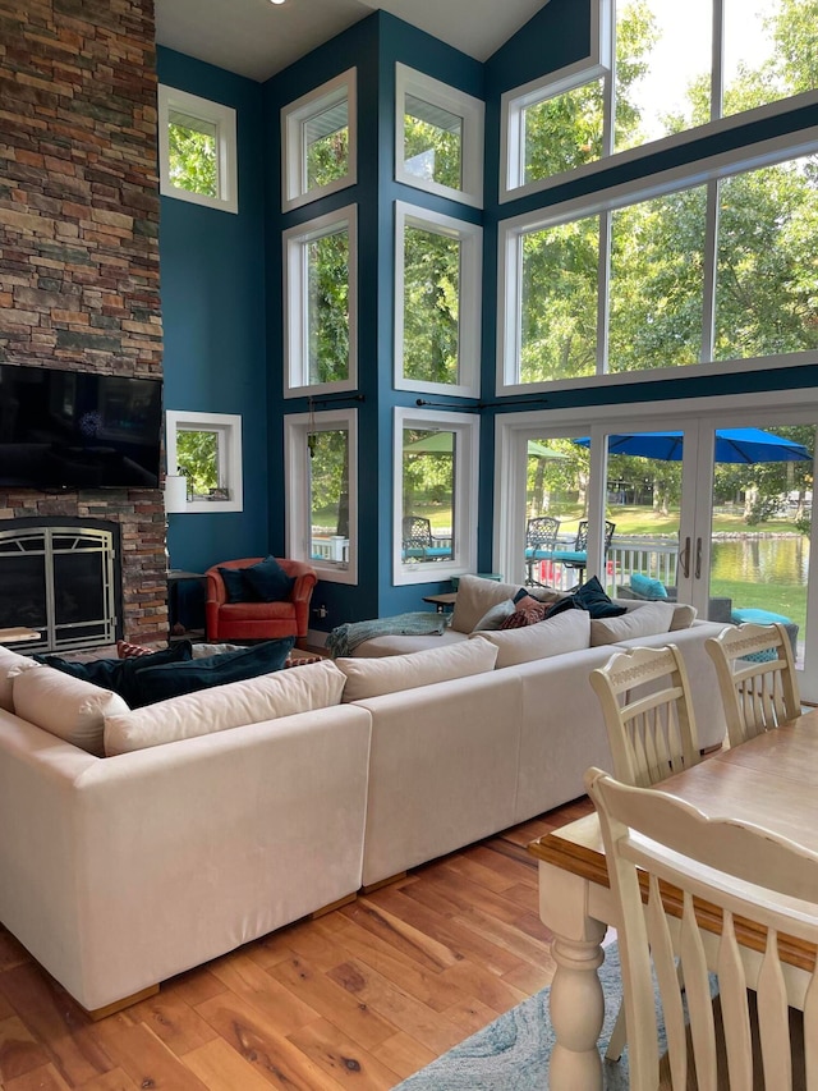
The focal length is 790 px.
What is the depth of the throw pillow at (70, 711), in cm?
227.3
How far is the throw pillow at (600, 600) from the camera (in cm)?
432.4
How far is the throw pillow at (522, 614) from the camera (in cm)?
425.2
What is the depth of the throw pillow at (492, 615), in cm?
447.7
